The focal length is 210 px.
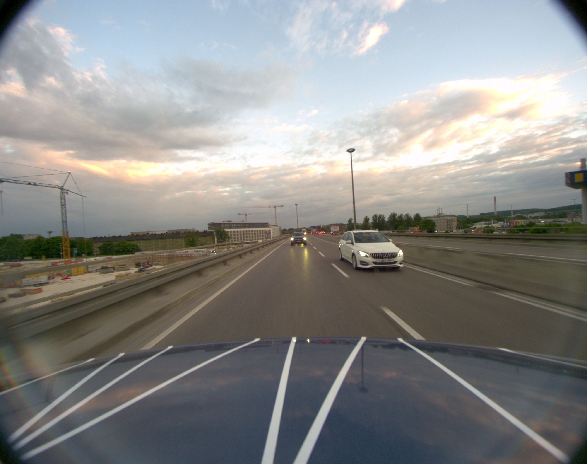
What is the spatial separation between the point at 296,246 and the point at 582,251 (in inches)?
769

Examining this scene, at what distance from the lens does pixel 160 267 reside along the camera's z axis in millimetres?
65179

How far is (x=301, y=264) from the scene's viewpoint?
1069 centimetres

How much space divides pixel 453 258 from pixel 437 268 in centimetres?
66

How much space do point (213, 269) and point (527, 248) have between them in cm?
1786

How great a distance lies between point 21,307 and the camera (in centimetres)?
3184

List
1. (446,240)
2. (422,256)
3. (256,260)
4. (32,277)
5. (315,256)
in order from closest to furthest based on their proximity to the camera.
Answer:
(422,256) → (256,260) → (315,256) → (446,240) → (32,277)

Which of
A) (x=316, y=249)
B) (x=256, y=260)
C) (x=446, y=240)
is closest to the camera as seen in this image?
(x=256, y=260)

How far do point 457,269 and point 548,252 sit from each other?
8.18 m

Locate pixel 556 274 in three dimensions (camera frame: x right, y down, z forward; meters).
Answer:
(5.73, 0.89, 4.51)

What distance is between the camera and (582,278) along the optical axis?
4071 mm

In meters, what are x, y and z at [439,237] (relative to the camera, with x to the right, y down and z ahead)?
(15.57, 0.32, 22.23)

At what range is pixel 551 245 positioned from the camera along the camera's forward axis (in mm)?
12013

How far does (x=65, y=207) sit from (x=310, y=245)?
88671mm

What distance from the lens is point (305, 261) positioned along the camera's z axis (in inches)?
456

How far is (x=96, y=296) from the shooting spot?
348 centimetres

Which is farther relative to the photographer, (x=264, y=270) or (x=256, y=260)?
(x=256, y=260)

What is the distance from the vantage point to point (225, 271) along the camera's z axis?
27.2ft

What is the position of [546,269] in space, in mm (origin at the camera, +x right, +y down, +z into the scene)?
(5763, 806, 4710)

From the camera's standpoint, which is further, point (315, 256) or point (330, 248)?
point (330, 248)

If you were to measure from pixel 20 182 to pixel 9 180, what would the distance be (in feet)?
5.85

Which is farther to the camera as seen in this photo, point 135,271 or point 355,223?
point 355,223

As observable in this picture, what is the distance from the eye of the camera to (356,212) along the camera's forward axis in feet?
251
